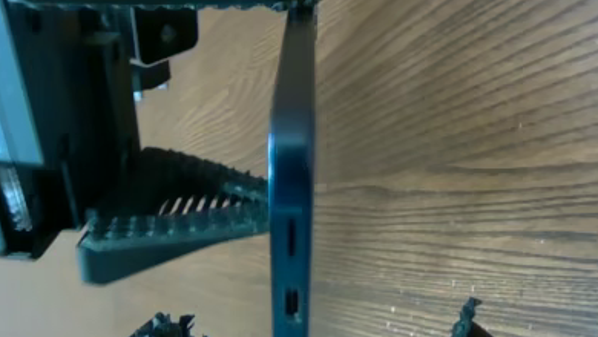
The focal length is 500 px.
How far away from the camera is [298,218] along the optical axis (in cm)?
8.8

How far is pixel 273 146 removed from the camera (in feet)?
0.27

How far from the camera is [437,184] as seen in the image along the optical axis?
0.28 m

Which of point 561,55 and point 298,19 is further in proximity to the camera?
point 561,55

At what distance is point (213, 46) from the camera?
0.57m

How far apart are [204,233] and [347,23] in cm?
23.6

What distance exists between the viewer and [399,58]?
1.027ft

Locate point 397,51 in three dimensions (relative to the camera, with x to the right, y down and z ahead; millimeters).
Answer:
(64, -75, 315)

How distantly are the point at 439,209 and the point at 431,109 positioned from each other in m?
0.06

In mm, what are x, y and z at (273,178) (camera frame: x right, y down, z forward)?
(-4, 2, 84)

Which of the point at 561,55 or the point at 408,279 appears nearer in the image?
the point at 561,55

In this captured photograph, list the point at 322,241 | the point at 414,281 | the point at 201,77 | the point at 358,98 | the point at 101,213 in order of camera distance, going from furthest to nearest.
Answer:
the point at 201,77
the point at 322,241
the point at 358,98
the point at 414,281
the point at 101,213

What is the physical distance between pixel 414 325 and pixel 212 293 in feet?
1.00

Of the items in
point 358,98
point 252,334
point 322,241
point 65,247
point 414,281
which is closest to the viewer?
point 414,281

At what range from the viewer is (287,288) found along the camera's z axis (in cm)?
9.4

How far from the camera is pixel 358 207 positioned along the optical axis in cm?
34.2

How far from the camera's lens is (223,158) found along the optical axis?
53.9 centimetres

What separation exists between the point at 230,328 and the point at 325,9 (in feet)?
1.06

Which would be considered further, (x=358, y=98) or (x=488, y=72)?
(x=358, y=98)

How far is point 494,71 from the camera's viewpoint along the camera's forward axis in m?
0.25

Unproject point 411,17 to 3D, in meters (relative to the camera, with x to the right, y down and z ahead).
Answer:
(0.070, -0.094, 0.305)

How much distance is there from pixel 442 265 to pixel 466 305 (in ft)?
0.09
